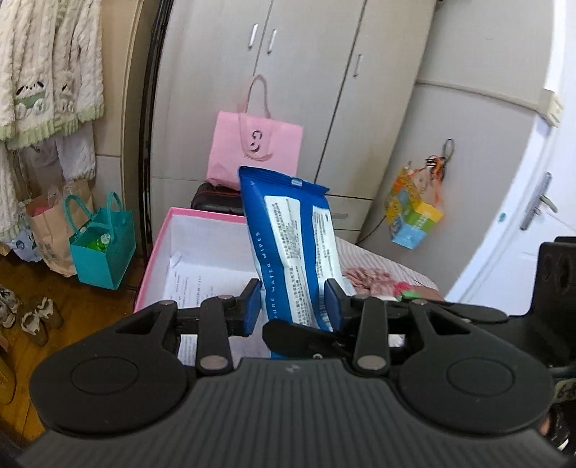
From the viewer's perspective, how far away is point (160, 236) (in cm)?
30.6

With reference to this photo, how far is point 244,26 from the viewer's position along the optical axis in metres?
0.75

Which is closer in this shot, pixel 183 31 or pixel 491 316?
pixel 491 316

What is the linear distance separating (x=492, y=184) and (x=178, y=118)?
109.2cm

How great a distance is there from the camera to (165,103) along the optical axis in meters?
0.83

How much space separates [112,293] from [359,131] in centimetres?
132.6

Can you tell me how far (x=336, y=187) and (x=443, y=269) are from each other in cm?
60.7

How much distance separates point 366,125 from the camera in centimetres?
107.6

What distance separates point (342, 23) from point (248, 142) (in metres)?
0.60

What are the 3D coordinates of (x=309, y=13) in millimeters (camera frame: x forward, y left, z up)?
(764, -72, 766)

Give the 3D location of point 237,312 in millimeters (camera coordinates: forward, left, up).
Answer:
(106, 22, -37)

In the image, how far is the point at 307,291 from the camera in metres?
0.14

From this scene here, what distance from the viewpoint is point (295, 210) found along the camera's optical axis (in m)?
0.15

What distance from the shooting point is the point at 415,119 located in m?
1.06

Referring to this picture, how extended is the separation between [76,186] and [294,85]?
38.11 inches

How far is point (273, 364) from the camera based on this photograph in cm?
6.2

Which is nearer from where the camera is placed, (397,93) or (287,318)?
(287,318)

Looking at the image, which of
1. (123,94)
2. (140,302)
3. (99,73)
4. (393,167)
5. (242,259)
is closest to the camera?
(140,302)

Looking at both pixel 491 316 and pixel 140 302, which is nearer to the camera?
pixel 491 316

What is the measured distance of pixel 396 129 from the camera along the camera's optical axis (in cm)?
112.0

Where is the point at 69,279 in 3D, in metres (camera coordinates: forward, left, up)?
(0.957, 1.075, -0.277)

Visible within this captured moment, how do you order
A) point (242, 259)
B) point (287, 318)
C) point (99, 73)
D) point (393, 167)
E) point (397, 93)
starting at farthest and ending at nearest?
point (393, 167)
point (397, 93)
point (99, 73)
point (242, 259)
point (287, 318)

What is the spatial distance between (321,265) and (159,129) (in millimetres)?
957
